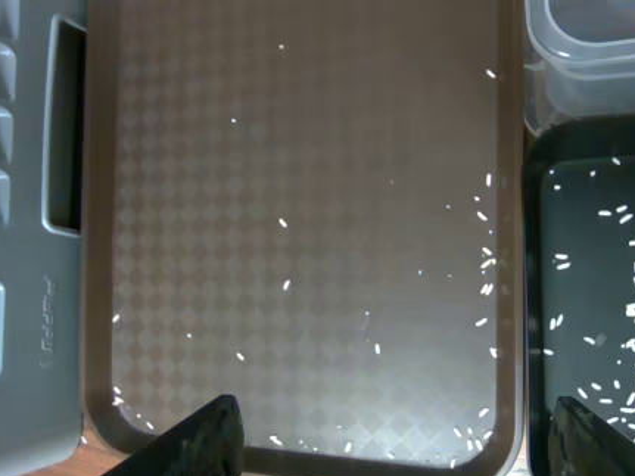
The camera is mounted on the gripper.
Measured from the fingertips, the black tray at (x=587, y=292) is 20 cm away.
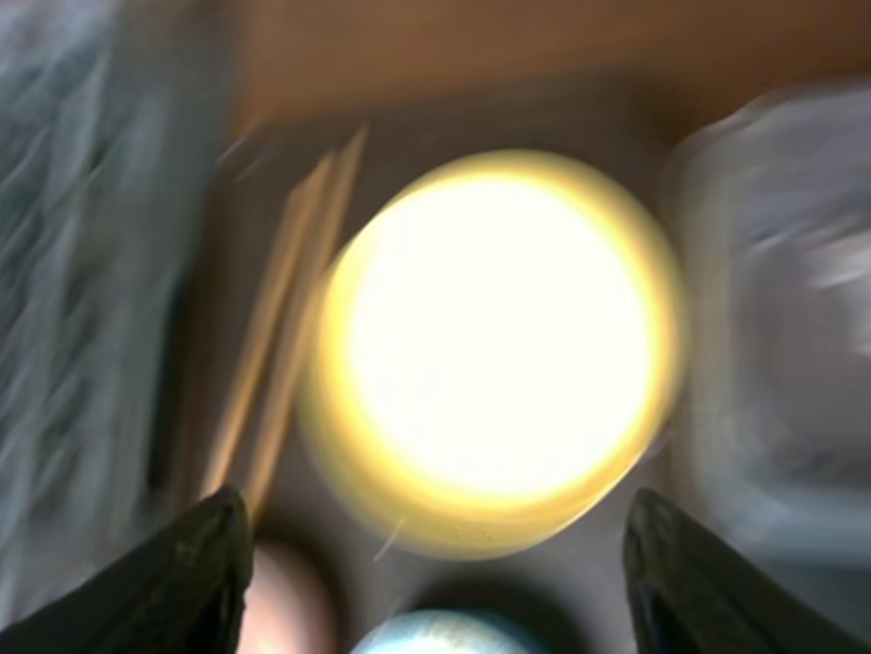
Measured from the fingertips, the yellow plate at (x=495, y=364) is 22 cm away.
